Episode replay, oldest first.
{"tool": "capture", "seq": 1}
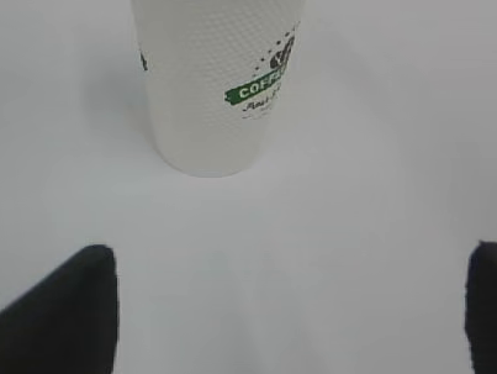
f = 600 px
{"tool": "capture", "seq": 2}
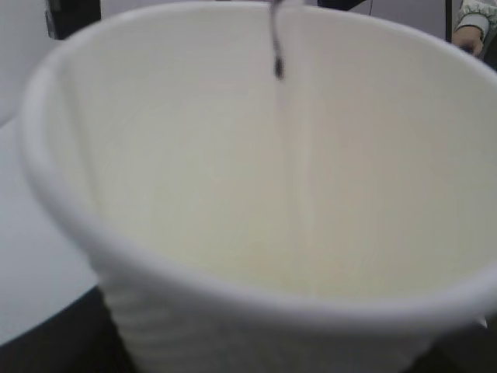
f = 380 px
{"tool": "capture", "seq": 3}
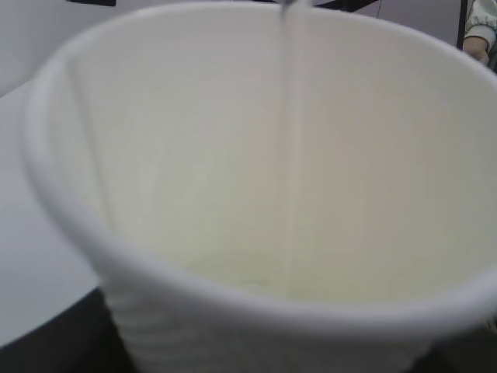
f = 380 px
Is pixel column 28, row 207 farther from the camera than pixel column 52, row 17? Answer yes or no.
No.
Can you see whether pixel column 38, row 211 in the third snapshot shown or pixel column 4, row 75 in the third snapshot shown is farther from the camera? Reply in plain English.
Looks like pixel column 4, row 75 in the third snapshot shown.
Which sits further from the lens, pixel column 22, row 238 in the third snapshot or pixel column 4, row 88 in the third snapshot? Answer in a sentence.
I'd go with pixel column 4, row 88 in the third snapshot.
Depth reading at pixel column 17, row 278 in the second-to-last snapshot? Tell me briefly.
Estimated at 329mm.
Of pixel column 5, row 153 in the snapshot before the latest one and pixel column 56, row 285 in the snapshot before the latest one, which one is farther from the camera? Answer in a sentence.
That's pixel column 5, row 153 in the snapshot before the latest one.
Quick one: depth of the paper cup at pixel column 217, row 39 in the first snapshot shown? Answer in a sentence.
That's 236mm.
